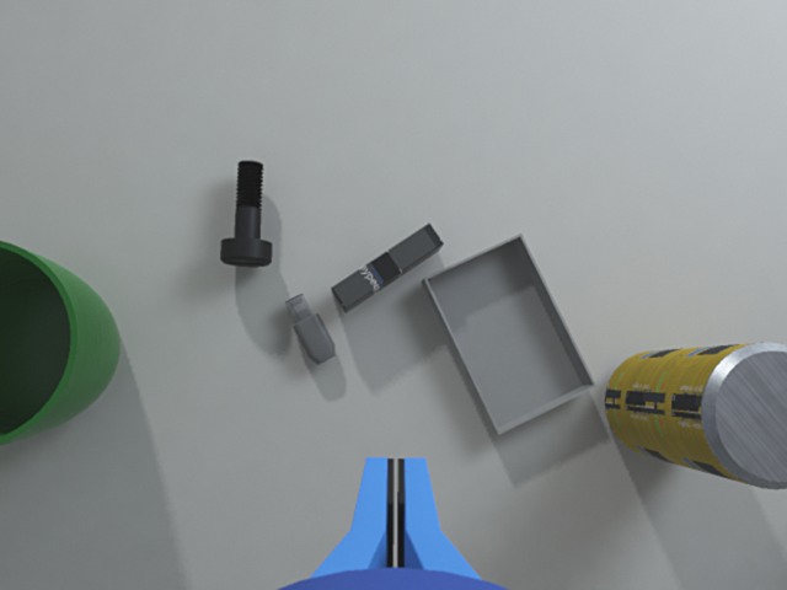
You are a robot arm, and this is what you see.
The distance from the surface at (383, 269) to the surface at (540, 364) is 117 mm.
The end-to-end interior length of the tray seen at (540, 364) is 101 mm.
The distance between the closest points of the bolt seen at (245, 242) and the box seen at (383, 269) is 40 mm.
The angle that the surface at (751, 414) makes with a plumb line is 90 degrees.
